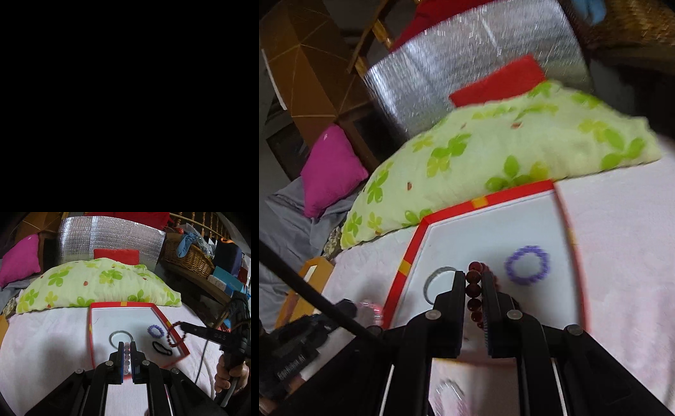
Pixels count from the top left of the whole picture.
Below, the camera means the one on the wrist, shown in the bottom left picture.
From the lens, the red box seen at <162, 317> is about 360 mm away.
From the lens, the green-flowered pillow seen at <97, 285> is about 336 mm away.
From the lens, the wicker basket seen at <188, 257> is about 481 mm away.
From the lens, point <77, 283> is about 312 mm away.
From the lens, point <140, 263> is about 835 mm away.
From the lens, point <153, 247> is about 716 mm away.
